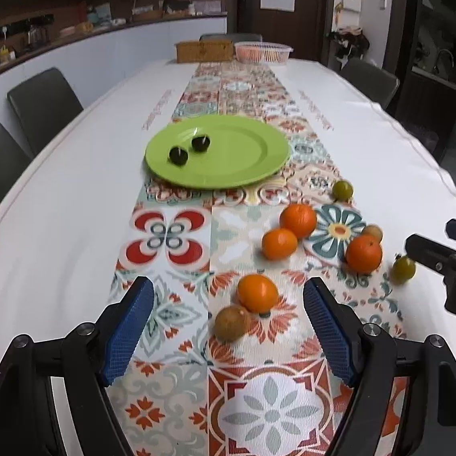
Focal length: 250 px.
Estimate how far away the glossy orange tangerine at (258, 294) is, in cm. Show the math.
Actual size ≈ 3.7 cm
Edge pixels: (239, 280), (274, 307)
Size in pixels = √((274 - 239)² + (307 - 280)²) = 44 px
Distance = focal length · actual size / size in pixels = 250 · 3.7 / 44 = 21.0 cm
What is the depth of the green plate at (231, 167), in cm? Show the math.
Actual size ≈ 21.7 cm
Edge pixels: (144, 152), (290, 152)
Size in pixels = 290 - 144 = 146 px
Distance = focal length · actual size / size in pixels = 250 · 21.7 / 146 = 37.2 cm
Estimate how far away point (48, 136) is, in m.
0.820
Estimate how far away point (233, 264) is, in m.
0.240
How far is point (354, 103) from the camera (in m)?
0.601
